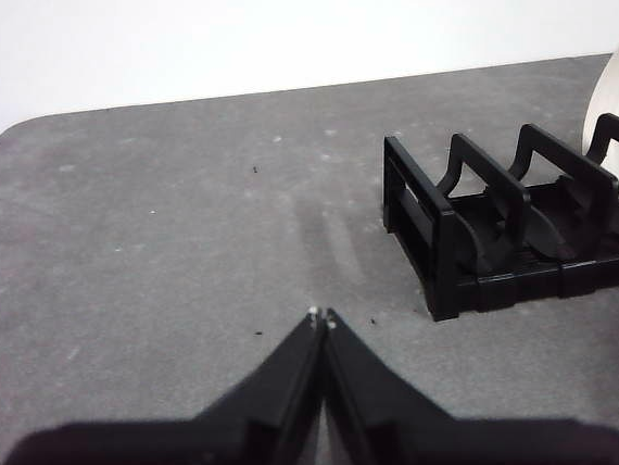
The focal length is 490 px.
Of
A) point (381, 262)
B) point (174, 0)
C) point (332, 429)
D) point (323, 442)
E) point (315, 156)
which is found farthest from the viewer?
point (174, 0)

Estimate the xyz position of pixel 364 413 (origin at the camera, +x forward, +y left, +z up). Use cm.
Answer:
(8.0, -0.9, -2.9)

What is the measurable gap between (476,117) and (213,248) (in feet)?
1.228

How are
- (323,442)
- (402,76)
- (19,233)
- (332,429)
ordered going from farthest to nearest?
1. (402,76)
2. (19,233)
3. (323,442)
4. (332,429)

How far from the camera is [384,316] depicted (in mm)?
314

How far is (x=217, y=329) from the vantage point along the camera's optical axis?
0.318 meters

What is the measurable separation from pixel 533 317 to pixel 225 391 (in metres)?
0.189

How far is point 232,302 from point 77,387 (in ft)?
0.338

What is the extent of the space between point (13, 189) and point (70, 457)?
557mm

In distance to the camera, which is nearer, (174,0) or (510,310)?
(510,310)

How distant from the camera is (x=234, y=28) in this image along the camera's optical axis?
2.330ft

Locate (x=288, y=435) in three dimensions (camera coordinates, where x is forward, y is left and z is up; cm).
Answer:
(8.1, 0.3, -3.3)

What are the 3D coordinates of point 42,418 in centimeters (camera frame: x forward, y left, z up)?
(27.2, 14.3, -10.0)

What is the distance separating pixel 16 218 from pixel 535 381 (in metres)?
0.455

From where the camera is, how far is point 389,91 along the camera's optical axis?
2.313ft

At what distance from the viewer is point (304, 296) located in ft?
1.110

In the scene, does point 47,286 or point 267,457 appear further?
point 47,286

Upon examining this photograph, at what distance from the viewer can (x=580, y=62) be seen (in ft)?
2.432

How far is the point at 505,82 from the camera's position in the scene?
699mm

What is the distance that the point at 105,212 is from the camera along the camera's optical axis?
46.6 cm

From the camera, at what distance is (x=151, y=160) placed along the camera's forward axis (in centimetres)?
56.3

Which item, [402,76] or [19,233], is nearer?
[19,233]

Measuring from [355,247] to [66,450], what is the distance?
0.334 m
